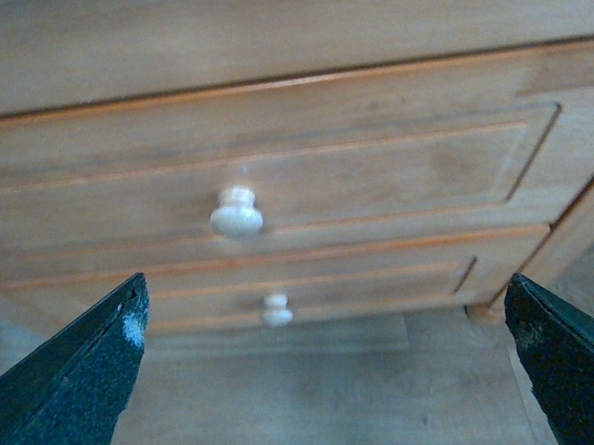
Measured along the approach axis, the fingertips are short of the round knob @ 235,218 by 0.095 m.
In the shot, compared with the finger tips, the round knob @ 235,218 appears higher.
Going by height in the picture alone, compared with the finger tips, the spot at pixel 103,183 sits higher.
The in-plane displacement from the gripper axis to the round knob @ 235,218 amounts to 0.030 m to the left and 0.047 m down.
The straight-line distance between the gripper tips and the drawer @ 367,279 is 0.232 m.
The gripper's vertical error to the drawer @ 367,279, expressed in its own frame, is 0.150 m down.
